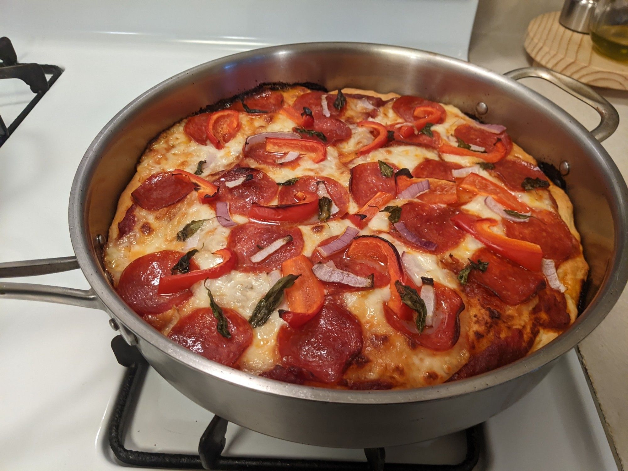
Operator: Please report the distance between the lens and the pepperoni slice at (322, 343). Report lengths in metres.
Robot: It's about 0.310 metres away.
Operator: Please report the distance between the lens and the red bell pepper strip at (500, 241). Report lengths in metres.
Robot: It's about 0.356 metres away.
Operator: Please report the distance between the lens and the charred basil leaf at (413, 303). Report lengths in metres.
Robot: It's about 0.309 metres away.
